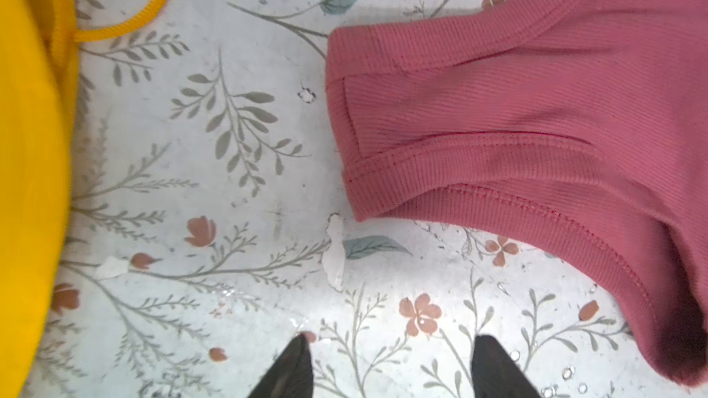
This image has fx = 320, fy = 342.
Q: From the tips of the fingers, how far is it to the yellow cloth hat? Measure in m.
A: Something like 0.150 meters.
